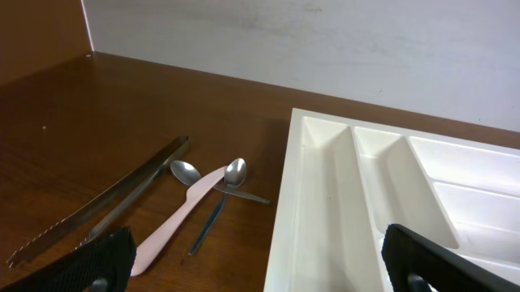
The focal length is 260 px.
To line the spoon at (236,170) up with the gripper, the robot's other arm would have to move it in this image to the right.
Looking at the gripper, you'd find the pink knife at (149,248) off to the left in this shot.
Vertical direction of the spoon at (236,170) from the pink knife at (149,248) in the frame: up
